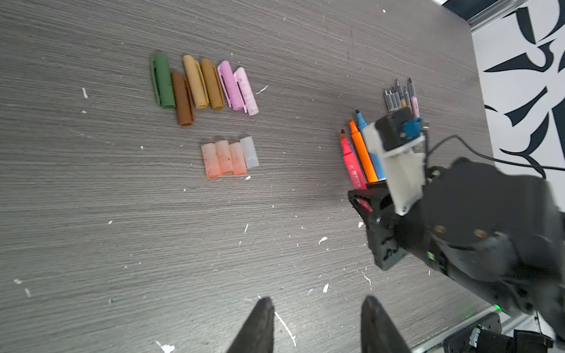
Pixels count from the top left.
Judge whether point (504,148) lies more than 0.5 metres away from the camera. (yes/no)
yes
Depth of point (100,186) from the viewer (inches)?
10.9 inches
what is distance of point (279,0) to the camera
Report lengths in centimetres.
40.5 centimetres
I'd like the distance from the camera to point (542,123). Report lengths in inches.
23.7 inches
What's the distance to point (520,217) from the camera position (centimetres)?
12.9 centimetres
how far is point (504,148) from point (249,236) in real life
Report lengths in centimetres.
78.0 centimetres
